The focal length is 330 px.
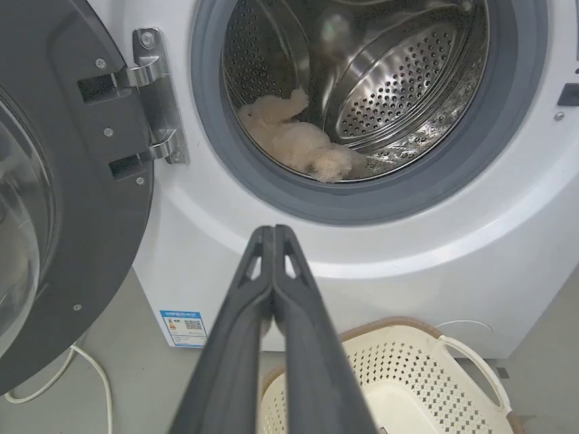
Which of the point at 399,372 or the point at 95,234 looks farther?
the point at 399,372

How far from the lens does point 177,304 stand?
21.63 inches

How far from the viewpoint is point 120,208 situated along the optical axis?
352 mm

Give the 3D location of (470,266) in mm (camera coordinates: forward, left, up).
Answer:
(458, -248, -68)

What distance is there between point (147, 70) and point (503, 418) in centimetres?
58.0

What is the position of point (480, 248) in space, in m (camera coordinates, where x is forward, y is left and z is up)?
(0.439, -0.250, -0.042)

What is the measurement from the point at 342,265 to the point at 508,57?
0.308 metres

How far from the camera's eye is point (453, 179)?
40.7 cm

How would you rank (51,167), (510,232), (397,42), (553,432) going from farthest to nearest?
(397,42) → (553,432) → (510,232) → (51,167)

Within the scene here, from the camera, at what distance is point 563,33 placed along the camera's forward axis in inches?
12.34

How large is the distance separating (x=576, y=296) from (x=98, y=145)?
951 mm

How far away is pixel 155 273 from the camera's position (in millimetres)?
508

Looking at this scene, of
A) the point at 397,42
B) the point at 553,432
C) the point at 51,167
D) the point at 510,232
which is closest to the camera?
the point at 51,167

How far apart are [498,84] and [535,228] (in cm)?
18.4

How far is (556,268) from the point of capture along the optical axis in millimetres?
452

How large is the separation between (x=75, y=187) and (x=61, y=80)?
94 millimetres

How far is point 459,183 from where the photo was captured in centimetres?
40.9

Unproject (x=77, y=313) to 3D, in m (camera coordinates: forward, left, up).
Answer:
(0.368, 0.241, -0.109)

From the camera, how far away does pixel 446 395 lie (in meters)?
0.506

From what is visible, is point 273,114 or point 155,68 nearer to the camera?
point 155,68

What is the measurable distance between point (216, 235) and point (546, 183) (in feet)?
1.360

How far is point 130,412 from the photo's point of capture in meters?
0.564
